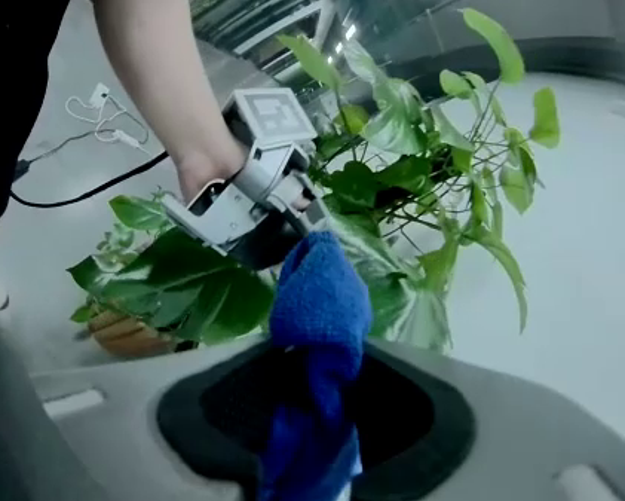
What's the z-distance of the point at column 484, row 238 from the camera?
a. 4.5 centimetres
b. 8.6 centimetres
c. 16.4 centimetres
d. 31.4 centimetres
d

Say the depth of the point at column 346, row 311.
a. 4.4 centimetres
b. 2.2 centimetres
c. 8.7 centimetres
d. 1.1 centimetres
c

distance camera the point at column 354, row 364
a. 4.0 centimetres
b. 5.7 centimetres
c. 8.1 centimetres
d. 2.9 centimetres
c

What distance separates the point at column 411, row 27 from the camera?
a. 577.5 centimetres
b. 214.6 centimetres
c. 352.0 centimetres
b

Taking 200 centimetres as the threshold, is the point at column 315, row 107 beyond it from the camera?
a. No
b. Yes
b

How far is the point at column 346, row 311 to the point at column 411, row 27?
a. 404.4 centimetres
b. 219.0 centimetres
a

